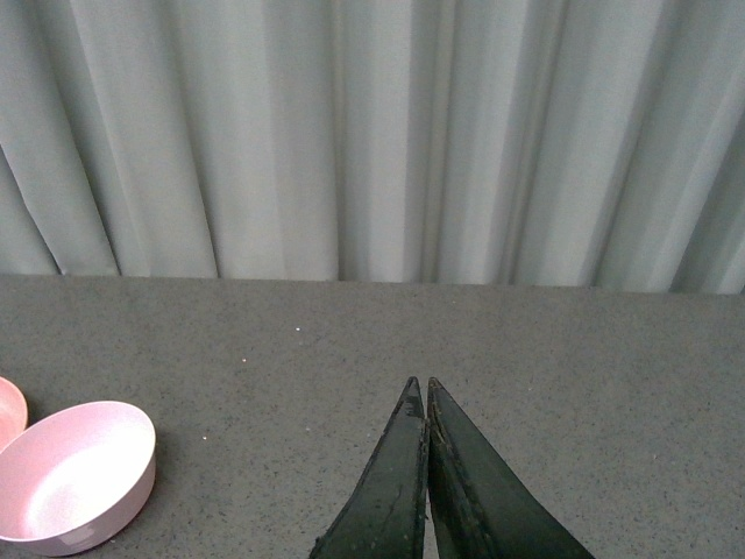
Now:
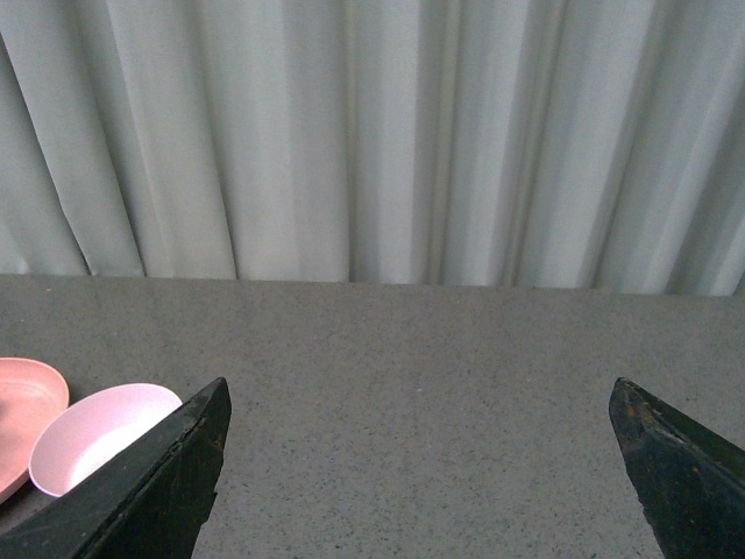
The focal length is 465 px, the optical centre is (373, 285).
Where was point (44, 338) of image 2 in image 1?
[7, 345]
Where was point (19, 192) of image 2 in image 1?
out of view
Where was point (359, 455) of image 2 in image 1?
[348, 478]
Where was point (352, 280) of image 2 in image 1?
[341, 278]
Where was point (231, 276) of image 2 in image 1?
[211, 275]
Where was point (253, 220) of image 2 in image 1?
[234, 216]
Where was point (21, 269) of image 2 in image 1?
out of view
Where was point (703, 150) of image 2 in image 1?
[716, 141]
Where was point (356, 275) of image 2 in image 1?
[346, 273]
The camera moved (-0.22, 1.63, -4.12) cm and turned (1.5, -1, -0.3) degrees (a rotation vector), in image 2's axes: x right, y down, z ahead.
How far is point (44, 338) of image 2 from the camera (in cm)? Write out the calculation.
In image 1: (7, 345)
Lens distortion: small
Without the rotation = (7, 345) rotated by (-1.5, 1, 0.3) degrees = (18, 355)
Shift in x = 18 - 44 = -26 px
Pixels from centre = 18 - 373 = -355 px
Depth = (focal length * move right - pixels from centre * move ahead) / shift = (465 * (-0.22) - (-355) * (-4.12)) / (-26) = (-102.3 - 1462.6) / (-26) = -1564.9 / (-26) = 60.2 cm
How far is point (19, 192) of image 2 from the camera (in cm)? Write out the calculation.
In image 1: out of view, so can't triangulate
Estimated depth ~ 64.1 cm
